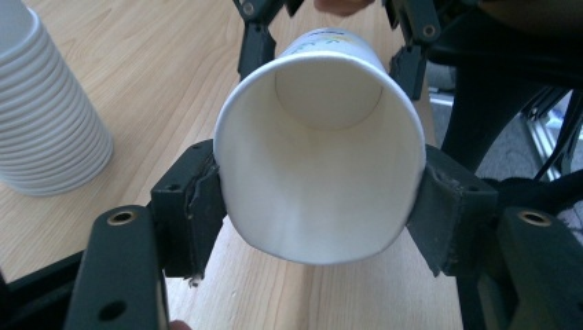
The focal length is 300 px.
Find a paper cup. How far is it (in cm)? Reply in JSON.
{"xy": [321, 142], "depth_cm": 14.4}
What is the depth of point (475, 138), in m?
0.41
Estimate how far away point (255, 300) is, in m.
0.17
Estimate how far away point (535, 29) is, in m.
0.30
